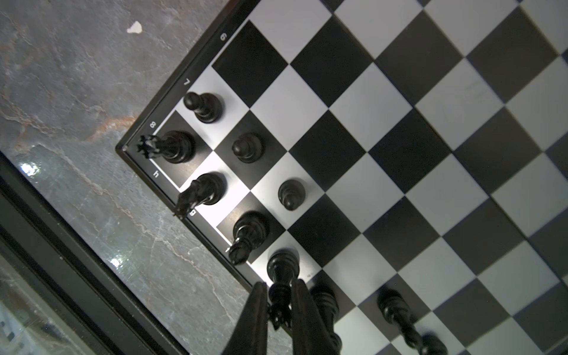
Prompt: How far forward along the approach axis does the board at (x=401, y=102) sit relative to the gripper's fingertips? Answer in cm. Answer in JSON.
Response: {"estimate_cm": 5.0}

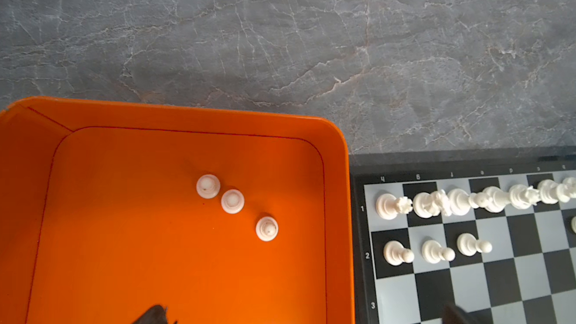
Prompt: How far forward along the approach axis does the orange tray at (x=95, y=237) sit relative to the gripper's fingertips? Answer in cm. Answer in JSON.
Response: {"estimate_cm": 8.4}

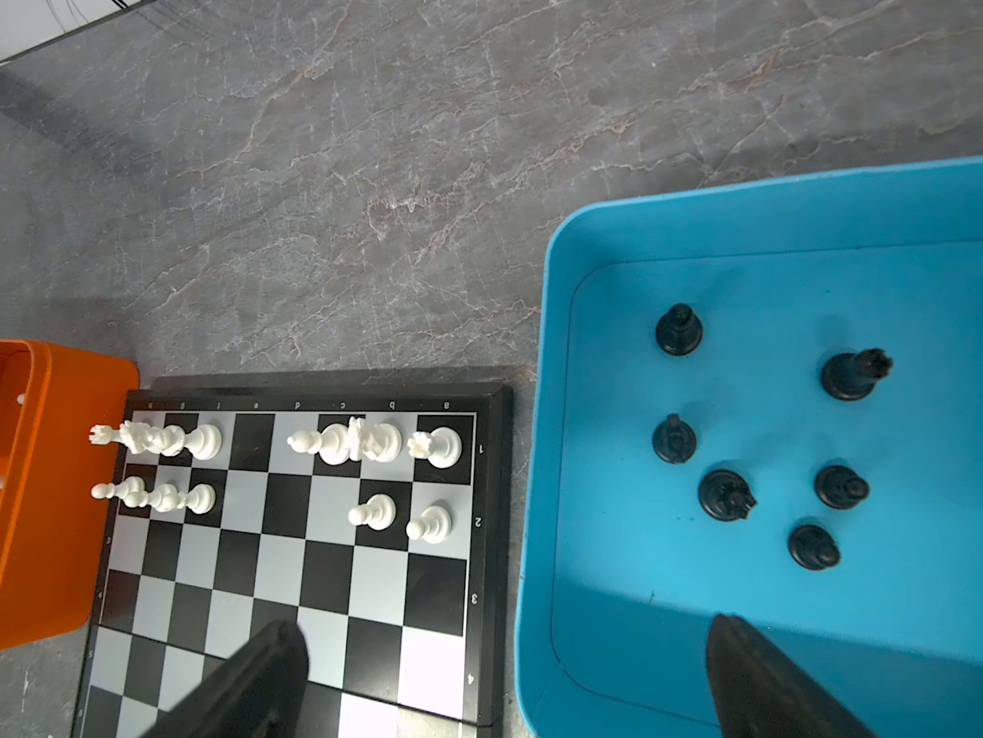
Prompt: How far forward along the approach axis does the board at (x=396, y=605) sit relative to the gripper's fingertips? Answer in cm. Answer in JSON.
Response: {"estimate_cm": 8.6}

